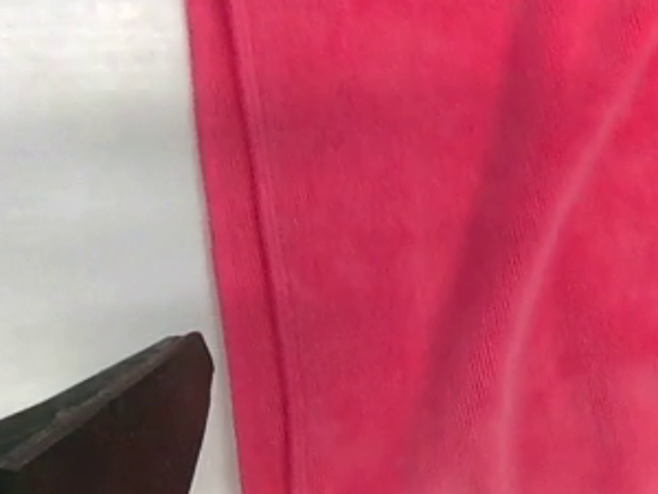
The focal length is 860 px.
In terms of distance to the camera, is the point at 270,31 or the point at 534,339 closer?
the point at 270,31

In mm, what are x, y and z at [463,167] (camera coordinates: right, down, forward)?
(40, -23, 250)

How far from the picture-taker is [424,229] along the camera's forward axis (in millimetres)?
251

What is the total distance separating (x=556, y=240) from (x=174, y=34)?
12.4cm

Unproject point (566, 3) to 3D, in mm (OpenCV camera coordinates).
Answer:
(70, -72, 245)

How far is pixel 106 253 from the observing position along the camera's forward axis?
9.60 inches

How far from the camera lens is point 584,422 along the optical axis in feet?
0.877

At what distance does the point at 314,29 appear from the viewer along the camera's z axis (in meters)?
0.239

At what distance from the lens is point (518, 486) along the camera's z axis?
0.269m

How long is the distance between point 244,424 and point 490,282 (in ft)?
0.272

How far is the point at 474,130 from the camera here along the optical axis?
24.8 centimetres

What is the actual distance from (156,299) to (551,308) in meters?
0.116

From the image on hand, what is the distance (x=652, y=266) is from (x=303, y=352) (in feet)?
0.371

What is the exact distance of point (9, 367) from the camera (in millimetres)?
246

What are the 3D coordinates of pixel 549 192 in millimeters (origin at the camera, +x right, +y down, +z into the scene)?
(67, -17, 254)

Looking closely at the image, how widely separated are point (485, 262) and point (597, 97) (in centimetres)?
6.0

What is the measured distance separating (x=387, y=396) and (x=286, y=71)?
9.8 centimetres

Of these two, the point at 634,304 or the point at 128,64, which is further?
the point at 634,304

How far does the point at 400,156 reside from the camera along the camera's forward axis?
247 millimetres

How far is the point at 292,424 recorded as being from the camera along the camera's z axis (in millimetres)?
252
